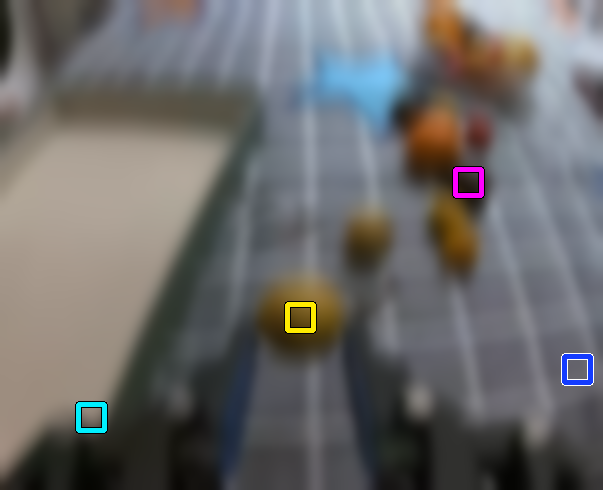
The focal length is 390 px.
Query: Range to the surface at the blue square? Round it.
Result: 0.17m
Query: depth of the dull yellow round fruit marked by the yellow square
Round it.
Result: 0.11m
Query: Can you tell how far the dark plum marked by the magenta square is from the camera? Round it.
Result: 0.22m
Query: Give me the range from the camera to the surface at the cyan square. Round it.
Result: 0.16m
